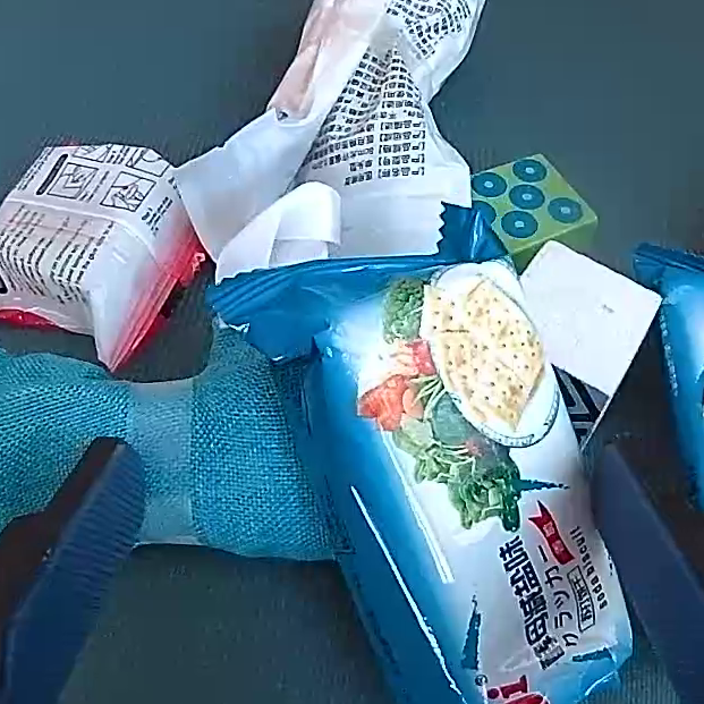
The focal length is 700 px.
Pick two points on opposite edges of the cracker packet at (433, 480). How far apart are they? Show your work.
Real size ≈ 4.3 cm
Endpoints: (334, 527), (568, 417)
Apparent size = sqrt((568 - 334)^2 + (527 - 417)^2) = 259 px
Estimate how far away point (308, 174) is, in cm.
18.3
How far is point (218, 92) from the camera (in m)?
0.242
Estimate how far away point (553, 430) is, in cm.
11.2
